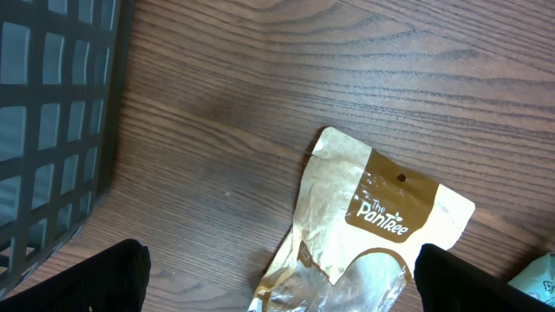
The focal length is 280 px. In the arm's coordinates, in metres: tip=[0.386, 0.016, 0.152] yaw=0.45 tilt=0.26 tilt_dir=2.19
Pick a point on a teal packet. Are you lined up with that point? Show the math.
Teal packet: at (532, 282)
Spot straight below the gripper: (285, 160)
Error right in the image ≈ 0.218 m
Error up in the image ≈ -0.102 m
Image right, in the arm's axes = (cos(yaw), sin(yaw)) = (cos(0.45), sin(0.45)) = (0.900, 0.435)
Image up, in the arm's axes = (-sin(yaw), cos(yaw)) = (-0.435, 0.900)
Move = error right × image right + error up × image up = 0.218 × (0.900, 0.435) + (-0.102) × (-0.435, 0.900) = (0.241, 0.003) m
New position = tip + move = (0.386, 0.016) + (0.241, 0.003) = (0.627, 0.019) m
Distance to move = √(0.241² + 0.003²) = 0.241 m
Lined up (within 0.02 m)? 0.241 ≥ 0.02, so no
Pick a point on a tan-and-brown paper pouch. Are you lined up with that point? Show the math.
Tan-and-brown paper pouch: at (375, 211)
Spot straight below the gripper: (285, 160)
Error right in the image ≈ 0.073 m
Error up in the image ≈ -0.035 m
Image right, in the arm's axes = (cos(yaw), sin(yaw)) = (cos(0.45), sin(0.45)) = (0.900, 0.435)
Image up, in the arm's axes = (-sin(yaw), cos(yaw)) = (-0.435, 0.900)
Move = error right × image right + error up × image up = 0.073 × (0.900, 0.435) + (-0.035) × (-0.435, 0.900) = (0.081, 0.000) m
New position = tip + move = (0.386, 0.016) + (0.081, 0.000) = (0.467, 0.016) m
Distance to move = √(0.081² + 0.000²) = 0.081 m
Lined up (within 0.02 m)? 0.081 ≥ 0.02, so no
